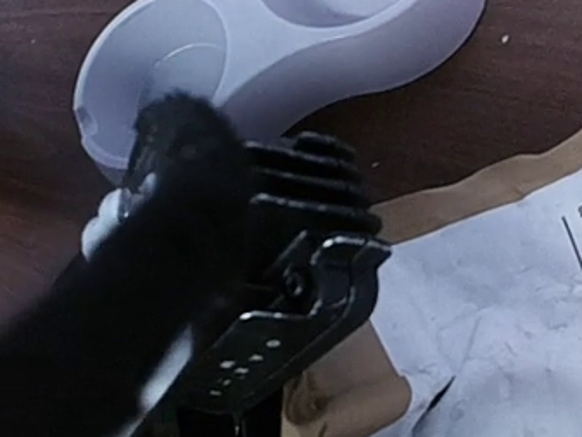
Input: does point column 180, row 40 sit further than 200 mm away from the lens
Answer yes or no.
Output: yes
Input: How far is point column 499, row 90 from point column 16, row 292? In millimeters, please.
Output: 397 mm
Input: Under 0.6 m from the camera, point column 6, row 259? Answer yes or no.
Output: yes
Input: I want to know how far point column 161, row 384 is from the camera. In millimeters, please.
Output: 91 mm
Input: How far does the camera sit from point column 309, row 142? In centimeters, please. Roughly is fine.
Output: 10 cm
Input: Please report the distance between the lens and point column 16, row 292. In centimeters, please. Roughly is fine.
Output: 45 cm
